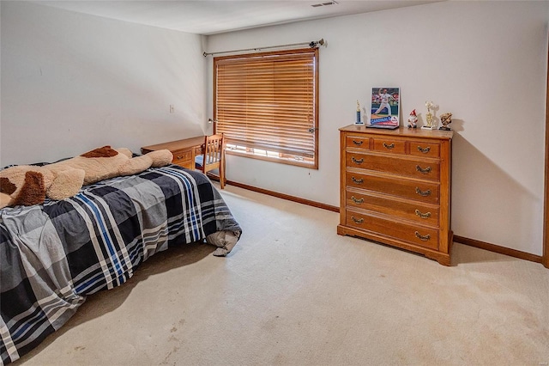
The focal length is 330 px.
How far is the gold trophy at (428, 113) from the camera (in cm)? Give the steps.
Endpoints: (431, 101), (428, 128)
Actual size ≈ 25.7 cm
Apparent size = √((431 − 428)² + (128 − 101)²) = 27 px
Depth = focal length × actual size ÷ apparent size = 330 × 25.7 ÷ 27 = 314.1 cm
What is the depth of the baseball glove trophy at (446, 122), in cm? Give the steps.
Endpoints: (445, 113), (445, 130)
Actual size ≈ 16.0 cm
Apparent size = 130 − 113 = 17 px
Depth = focal length × actual size ÷ apparent size = 330 × 16.0 ÷ 17 = 310.6 cm
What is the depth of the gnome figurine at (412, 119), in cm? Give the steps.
Endpoints: (412, 109), (412, 128)
Actual size ≈ 18.0 cm
Apparent size = 128 − 109 = 19 px
Depth = focal length × actual size ÷ apparent size = 330 × 18.0 ÷ 19 = 312.6 cm
